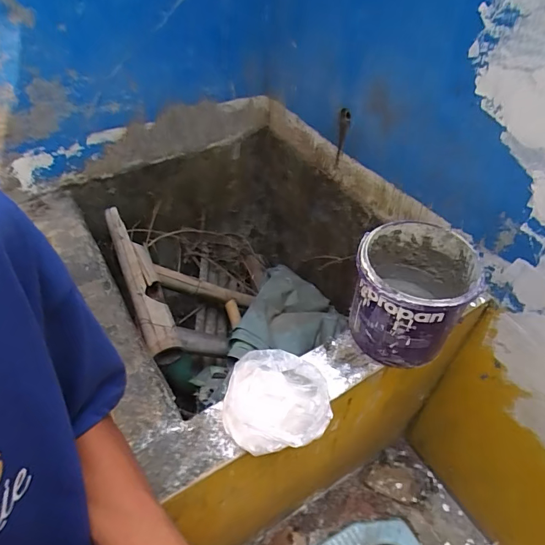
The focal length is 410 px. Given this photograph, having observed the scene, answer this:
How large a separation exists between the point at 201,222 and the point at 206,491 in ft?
2.94

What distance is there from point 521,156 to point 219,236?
39.02 inches

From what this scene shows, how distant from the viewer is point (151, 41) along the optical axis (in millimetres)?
982

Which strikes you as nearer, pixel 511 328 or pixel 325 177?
pixel 511 328

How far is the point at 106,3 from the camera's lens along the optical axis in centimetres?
87.7

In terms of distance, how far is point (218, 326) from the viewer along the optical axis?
1392 millimetres

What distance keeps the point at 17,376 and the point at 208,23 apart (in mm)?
1013

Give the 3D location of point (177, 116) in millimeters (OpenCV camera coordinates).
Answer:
(-259, -425, 1117)

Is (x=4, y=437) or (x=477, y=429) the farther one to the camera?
(x=477, y=429)

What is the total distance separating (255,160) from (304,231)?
287 millimetres

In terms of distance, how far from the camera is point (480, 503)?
3.664ft

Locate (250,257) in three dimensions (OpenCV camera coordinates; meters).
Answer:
(-0.086, -0.060, 1.608)

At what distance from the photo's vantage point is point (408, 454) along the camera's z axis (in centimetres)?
127.9

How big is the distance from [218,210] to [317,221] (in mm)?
350

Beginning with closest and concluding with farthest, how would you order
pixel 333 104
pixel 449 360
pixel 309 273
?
pixel 449 360, pixel 333 104, pixel 309 273

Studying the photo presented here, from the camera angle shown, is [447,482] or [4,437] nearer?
[4,437]

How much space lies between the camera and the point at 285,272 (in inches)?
52.33

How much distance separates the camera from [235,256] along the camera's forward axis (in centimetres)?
156.3

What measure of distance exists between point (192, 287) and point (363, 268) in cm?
65.3

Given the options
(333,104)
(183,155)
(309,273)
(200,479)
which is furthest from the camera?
(309,273)

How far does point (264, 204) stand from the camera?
1.50 m

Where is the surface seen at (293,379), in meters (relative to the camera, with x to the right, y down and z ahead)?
(0.033, 0.170, 0.653)

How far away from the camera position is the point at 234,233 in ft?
4.87
